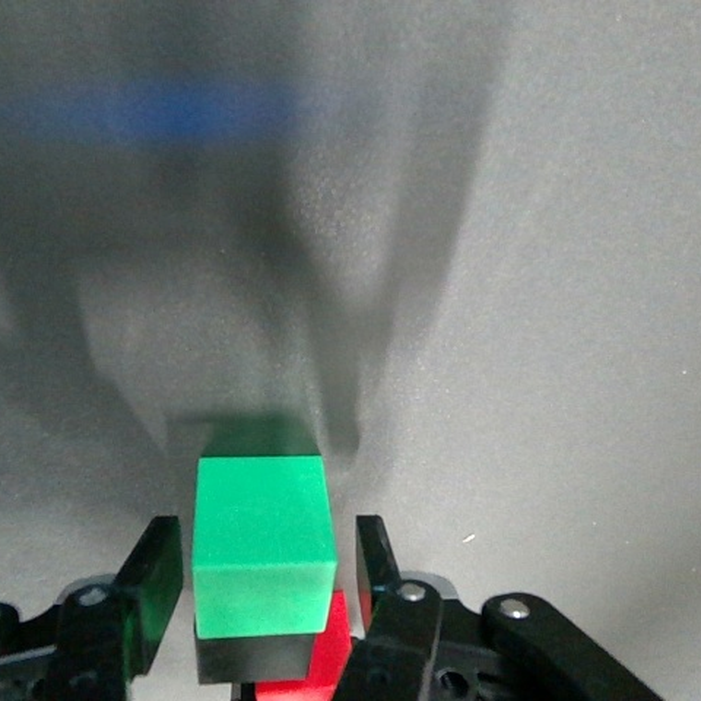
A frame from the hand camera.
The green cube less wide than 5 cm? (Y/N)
Y.
